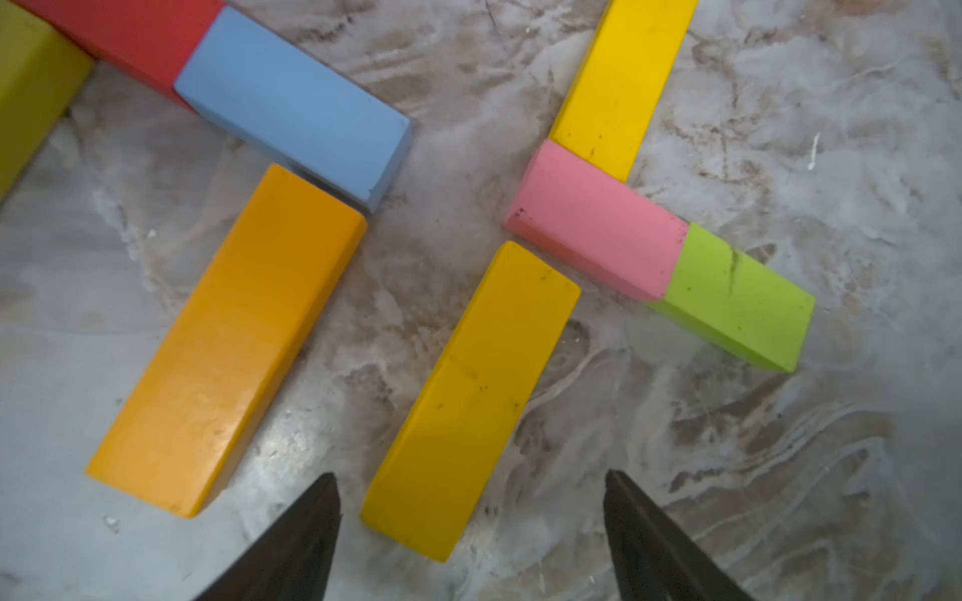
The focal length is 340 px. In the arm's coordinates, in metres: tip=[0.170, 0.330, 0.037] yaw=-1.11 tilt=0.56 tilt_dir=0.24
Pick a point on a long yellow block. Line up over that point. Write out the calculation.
Long yellow block: pixel (469, 401)
Spot straight below the gripper: (473, 480)
Gap right in the image: about -0.001 m
Gap up in the image: about 0.022 m
Image right, in the arm's axes = (cos(yaw), sin(yaw)) = (cos(-1.11), sin(-1.11)) = (0.445, -0.896)
Image up, in the arm's axes = (-sin(yaw), cos(yaw)) = (0.896, 0.445)
Move = gap right * image right + gap up * image up = -0.001 * (0.445, -0.896) + 0.022 * (0.896, 0.445) = (0.019, 0.011) m
Target = tip + move = (0.170, 0.330) + (0.019, 0.011) = (0.189, 0.341) m
Length of the move = sqrt(0.019^2 + 0.011^2) = 0.022 m
Already lined up (within 0.02 m)? 0.022 >= 0.02, so no
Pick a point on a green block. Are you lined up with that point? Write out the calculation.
Green block: pixel (739, 297)
Spot straight below the gripper: (473, 480)
Gap right in the image: about 0.097 m
Gap up in the image: about 0.054 m
Image right, in the arm's axes = (cos(yaw), sin(yaw)) = (cos(-1.11), sin(-1.11)) = (0.445, -0.896)
Image up, in the arm's axes = (-sin(yaw), cos(yaw)) = (0.896, 0.445)
Move = gap right * image right + gap up * image up = 0.097 * (0.445, -0.896) + 0.054 * (0.896, 0.445) = (0.092, -0.063) m
Target = tip + move = (0.170, 0.330) + (0.092, -0.063) = (0.262, 0.267) m
Length of the move = sqrt(0.092^2 + (-0.063)^2) = 0.112 m
Lined up (within 0.02 m)? 0.112 >= 0.02, so no
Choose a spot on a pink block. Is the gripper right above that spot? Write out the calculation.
Pink block: pixel (592, 218)
Spot straight below the gripper: (473, 480)
Gap right in the image: about 0.040 m
Gap up in the image: about 0.077 m
Image right, in the arm's axes = (cos(yaw), sin(yaw)) = (cos(-1.11), sin(-1.11)) = (0.445, -0.896)
Image up, in the arm's axes = (-sin(yaw), cos(yaw)) = (0.896, 0.445)
Move = gap right * image right + gap up * image up = 0.040 * (0.445, -0.896) + 0.077 * (0.896, 0.445) = (0.087, -0.002) m
Target = tip + move = (0.170, 0.330) + (0.087, -0.002) = (0.257, 0.328) m
Length of the move = sqrt(0.087^2 + (-0.002)^2) = 0.087 m
Lined up (within 0.02 m)? 0.087 >= 0.02, so no
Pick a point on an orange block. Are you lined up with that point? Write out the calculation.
Orange block: pixel (223, 343)
Spot straight below the gripper: (473, 480)
Gap right in the image: about -0.070 m
Gap up in the image: about 0.038 m
Image right, in the arm's axes = (cos(yaw), sin(yaw)) = (cos(-1.11), sin(-1.11)) = (0.445, -0.896)
Image up, in the arm's axes = (-sin(yaw), cos(yaw)) = (0.896, 0.445)
Move = gap right * image right + gap up * image up = -0.070 * (0.445, -0.896) + 0.038 * (0.896, 0.445) = (0.003, 0.080) m
Target = tip + move = (0.170, 0.330) + (0.003, 0.080) = (0.173, 0.410) m
Length of the move = sqrt(0.003^2 + 0.080^2) = 0.080 m
Lined up (within 0.02 m)? 0.080 >= 0.02, so no
